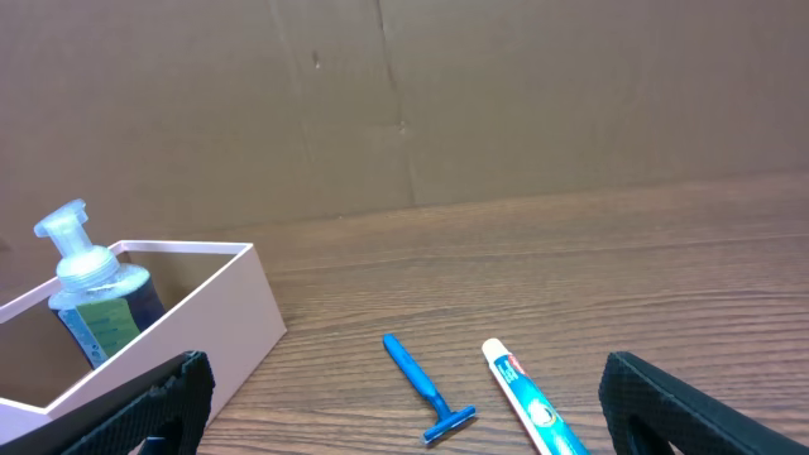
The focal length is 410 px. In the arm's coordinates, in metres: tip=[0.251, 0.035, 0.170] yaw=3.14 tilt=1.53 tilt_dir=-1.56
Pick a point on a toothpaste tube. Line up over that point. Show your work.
Toothpaste tube: at (551, 435)
Going straight down, the gripper lands: below the picture
Gap right in the picture ≈ 0.065 m
Gap up in the picture ≈ 0.098 m
Picture right, in the arm's axes = (cos(yaw), sin(yaw)) = (cos(3.14), sin(3.14)) = (-1.000, 0.002)
Picture up, in the arm's axes = (-sin(yaw), cos(yaw)) = (-0.002, -1.000)
Move = gap right × picture right + gap up × picture up = 0.065 × (-1.000, 0.002) + 0.098 × (-0.002, -1.000) = (-0.065, -0.098) m
Target = tip + move = (0.251, 0.035) + (-0.065, -0.098) = (0.186, -0.063) m
Distance to move = √((-0.065)² + (-0.098)²) = 0.118 m
Lined up to begin with (within 0.02 m)? 0.118 ≥ 0.02, so no
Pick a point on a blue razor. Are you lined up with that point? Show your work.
Blue razor: at (450, 418)
Going straight down, the gripper lands: below the picture
Gap right in the picture ≈ 0.004 m
Gap up in the picture ≈ 0.124 m
Picture right, in the arm's axes = (cos(yaw), sin(yaw)) = (cos(3.14), sin(3.14)) = (-1.000, 0.002)
Picture up, in the arm's axes = (-sin(yaw), cos(yaw)) = (-0.002, -1.000)
Move = gap right × picture right + gap up × picture up = 0.004 × (-1.000, 0.002) + 0.124 × (-0.002, -1.000) = (-0.004, -0.124) m
Target = tip + move = (0.251, 0.035) + (-0.004, -0.124) = (0.247, -0.089) m
Distance to move = √((-0.004)² + (-0.124)²) = 0.124 m
Lined up (within 0.02 m)? 0.124 ≥ 0.02, so no
